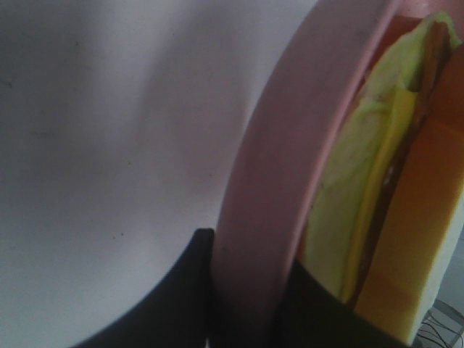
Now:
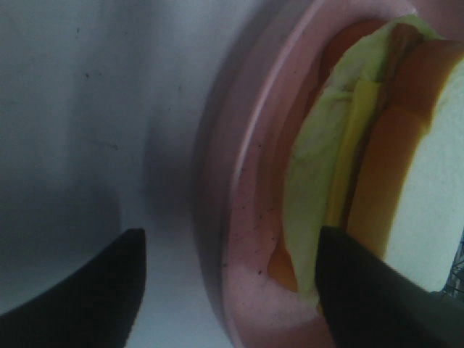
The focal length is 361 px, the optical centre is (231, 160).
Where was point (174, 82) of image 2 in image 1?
[71, 42]
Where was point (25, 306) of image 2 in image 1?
on the gripper
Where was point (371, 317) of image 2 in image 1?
on the gripper
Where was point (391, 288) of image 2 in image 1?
on the gripper
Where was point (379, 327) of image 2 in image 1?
on the gripper
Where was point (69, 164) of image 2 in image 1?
out of view
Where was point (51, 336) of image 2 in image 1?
on the gripper
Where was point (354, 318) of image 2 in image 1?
on the gripper
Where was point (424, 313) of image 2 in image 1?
on the gripper
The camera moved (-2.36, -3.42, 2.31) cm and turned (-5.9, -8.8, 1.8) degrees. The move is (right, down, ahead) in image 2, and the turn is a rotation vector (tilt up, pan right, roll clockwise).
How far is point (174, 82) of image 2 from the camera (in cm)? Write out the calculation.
In image 1: (71, 42)
Lens distortion: small
With the camera's turn undone = (71, 42) rotated by (5.9, 8.8, -1.8) degrees = (125, 11)
Shift in y = 11 - 82 = -71 px
Pixels from centre = 11 - 160 = -149 px
Depth = (focal length * move down - pixels from centre * move ahead) / shift = (361 * (-3.42) - (-149) * 2.31) / (-71) = (-1234.62 - (-344.19)) / (-71) = -890.43 / (-71) = 12.5 cm
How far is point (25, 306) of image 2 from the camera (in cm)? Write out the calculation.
In image 1: it moves with the camera, so can't triangulate
Estimated depth ≈ 7.4 cm
